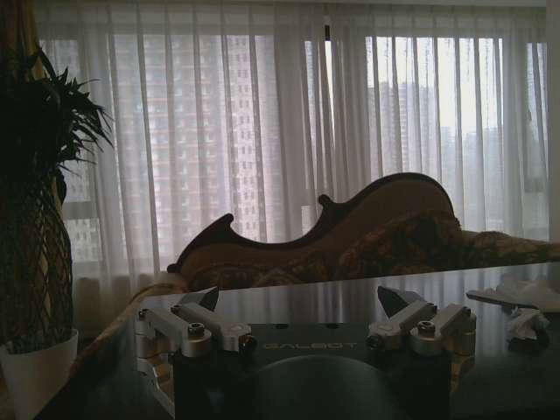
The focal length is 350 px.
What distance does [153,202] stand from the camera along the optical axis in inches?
95.07

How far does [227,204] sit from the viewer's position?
2.492 m

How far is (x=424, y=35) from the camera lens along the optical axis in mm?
2675

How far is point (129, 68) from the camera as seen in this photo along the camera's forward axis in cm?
236.6

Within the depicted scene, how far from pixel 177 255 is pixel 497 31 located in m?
3.050

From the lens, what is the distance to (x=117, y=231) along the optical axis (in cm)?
241.5

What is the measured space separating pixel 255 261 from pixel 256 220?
0.708 metres

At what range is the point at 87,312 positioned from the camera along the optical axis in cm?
241.3

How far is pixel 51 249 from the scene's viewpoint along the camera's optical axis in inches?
68.25

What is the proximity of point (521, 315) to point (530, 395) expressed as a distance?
175 millimetres

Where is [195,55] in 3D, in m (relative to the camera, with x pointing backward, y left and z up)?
(-2.418, 0.600, 1.112)

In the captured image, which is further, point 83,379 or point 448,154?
point 448,154

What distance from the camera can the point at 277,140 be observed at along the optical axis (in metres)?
2.525

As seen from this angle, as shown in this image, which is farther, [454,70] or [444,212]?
[454,70]

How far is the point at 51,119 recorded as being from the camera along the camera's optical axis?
5.218ft

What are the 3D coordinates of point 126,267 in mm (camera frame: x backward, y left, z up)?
(-2424, 1090, -381)

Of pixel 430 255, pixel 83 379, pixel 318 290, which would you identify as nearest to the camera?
pixel 83 379

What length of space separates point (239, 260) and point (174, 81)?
1.396m

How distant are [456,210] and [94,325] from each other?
2.847 metres

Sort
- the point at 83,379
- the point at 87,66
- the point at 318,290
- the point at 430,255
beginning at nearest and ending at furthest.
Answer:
1. the point at 83,379
2. the point at 318,290
3. the point at 430,255
4. the point at 87,66

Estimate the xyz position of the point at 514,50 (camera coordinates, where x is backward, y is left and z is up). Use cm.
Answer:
(-277.7, -190.1, 132.5)

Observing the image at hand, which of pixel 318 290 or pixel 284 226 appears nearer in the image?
pixel 318 290

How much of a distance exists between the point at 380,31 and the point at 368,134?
2.606 ft
